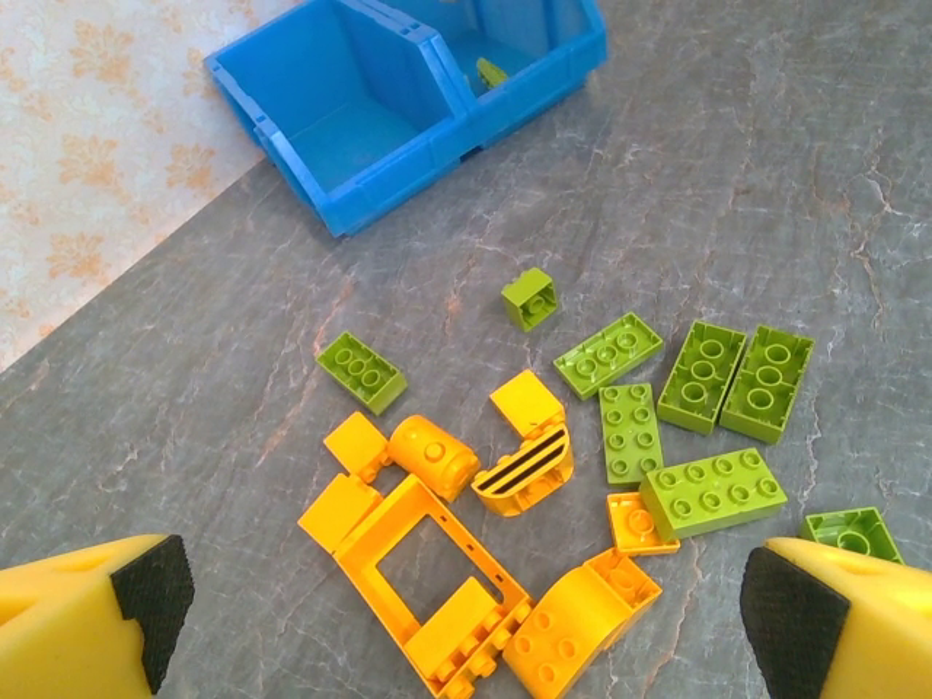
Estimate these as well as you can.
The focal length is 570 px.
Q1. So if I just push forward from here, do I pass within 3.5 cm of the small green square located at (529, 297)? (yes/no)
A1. no

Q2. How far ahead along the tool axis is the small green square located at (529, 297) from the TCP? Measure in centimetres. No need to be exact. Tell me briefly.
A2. 30 cm.

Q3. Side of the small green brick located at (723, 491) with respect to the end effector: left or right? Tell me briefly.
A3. Should be right.

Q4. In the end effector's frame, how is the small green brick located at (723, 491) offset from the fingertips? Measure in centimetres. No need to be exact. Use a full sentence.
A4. It's 13 cm right, 12 cm down and 16 cm forward in the gripper's frame.

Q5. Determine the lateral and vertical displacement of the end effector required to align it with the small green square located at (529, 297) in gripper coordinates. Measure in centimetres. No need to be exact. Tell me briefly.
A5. Move the gripper 4 cm right and 6 cm down.

